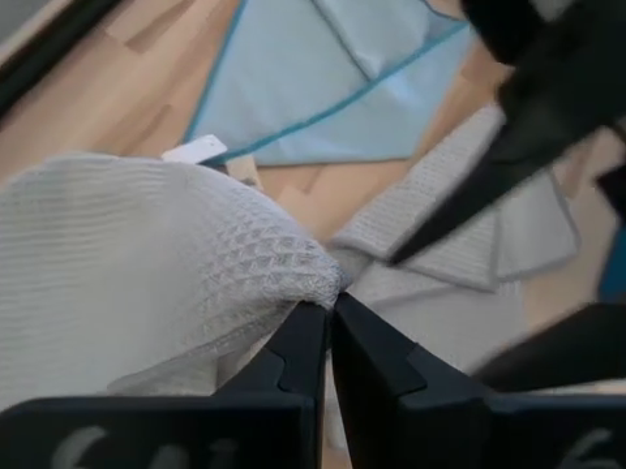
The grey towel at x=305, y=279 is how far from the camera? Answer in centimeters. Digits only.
10.3
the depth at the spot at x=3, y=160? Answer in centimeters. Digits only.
32.3
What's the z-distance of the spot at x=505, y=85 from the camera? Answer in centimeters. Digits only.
14.4
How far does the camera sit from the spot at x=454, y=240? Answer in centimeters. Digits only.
41.4
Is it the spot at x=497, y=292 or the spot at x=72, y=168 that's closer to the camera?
spot at x=72, y=168
